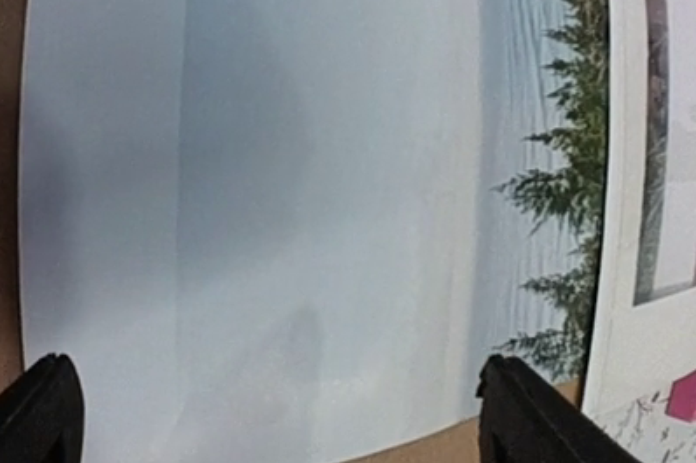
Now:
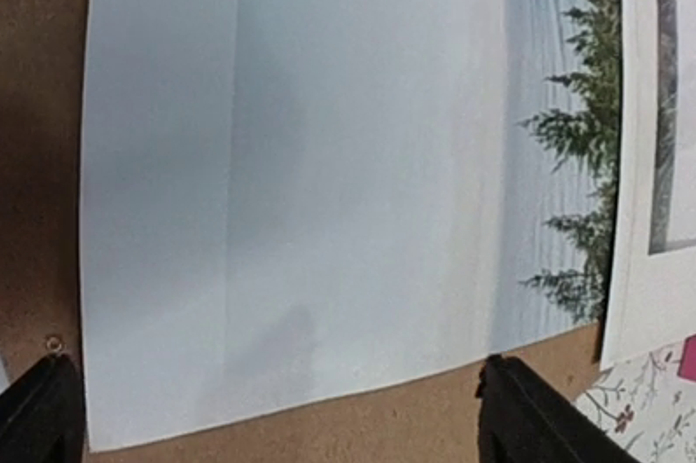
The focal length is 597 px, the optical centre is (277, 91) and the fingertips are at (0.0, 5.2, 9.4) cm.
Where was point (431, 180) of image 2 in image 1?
[396, 258]
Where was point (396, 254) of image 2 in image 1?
[358, 335]
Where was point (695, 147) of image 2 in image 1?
[685, 187]
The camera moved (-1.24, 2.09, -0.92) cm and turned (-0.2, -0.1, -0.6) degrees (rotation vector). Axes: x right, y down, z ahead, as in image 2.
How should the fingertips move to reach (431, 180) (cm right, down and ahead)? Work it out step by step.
Same point in image 1: (396, 258)
Lens distortion: small
With the camera's turn undone = (396, 258) rotated by (0.2, 0.1, 0.6) degrees = (395, 257)
Disparity in y = 257 - 180 = 77 px
Pixels from centre = 257 - 91 = 166 px
Depth = (focal length * move down - pixels from centre * move ahead) / disparity = (597 * 2.09 - 166 * (-0.92)) / 77 = (1247.73 - (-152.72)) / 77 = 1400.45 / 77 = 18.2 cm
Right of the camera = (x - centre x) * depth / focal length = (431 - 277) * 18.2 / 597 = 4.7 cm
Down from the camera = (y - centre y) * depth / focal length = (180 - 91) * 18.2 / 597 = 2.7 cm
From the fingertips = (right, down, depth) - fingertips = (4.7, 2.7, 18.2) - (0.0, 5.2, 9.4) = (4.7, -2.5, 8.8) cm
Between the fingers? no
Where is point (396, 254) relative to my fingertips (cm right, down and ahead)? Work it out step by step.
Same point in image 1: (358, 335)
Lens distortion: too large to triangulate
Depth ~ 17.0 cm
Right of the camera ~ 3.5 cm
Down from the camera ~ 4.8 cm
From the fingertips = (right, down, depth) - fingertips = (3.5, 4.8, 17.0) - (0.0, 5.2, 9.4) = (3.5, -0.4, 7.6) cm
Between the fingers? no
